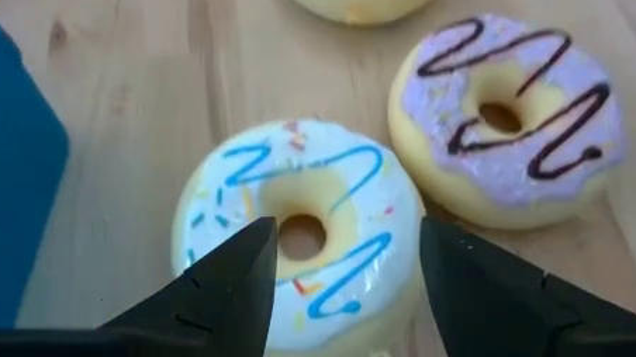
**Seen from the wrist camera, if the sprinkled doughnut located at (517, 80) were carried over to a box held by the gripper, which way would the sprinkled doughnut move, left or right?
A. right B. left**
B

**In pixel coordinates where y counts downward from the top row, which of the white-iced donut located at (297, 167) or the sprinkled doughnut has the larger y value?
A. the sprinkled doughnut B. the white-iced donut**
B

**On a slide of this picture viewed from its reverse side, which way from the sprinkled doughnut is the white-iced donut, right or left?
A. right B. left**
A

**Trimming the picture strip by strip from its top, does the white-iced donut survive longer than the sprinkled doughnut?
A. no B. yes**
B

